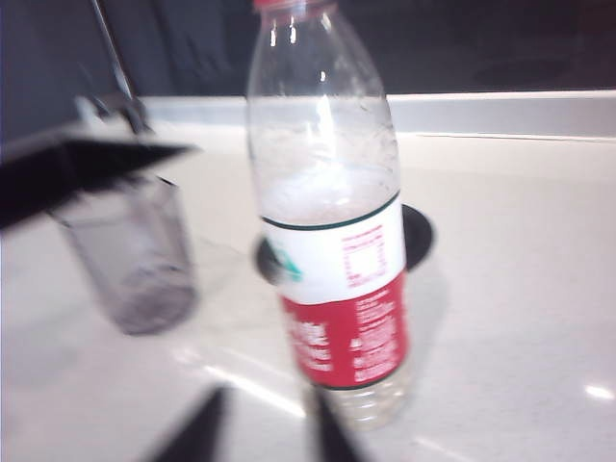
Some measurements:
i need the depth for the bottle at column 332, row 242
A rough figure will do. 17 centimetres.
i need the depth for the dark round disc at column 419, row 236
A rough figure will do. 39 centimetres.
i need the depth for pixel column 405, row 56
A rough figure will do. 63 centimetres.
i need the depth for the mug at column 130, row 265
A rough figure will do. 30 centimetres.
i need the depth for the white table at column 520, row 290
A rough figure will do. 31 centimetres.
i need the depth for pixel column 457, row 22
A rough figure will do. 57 centimetres.
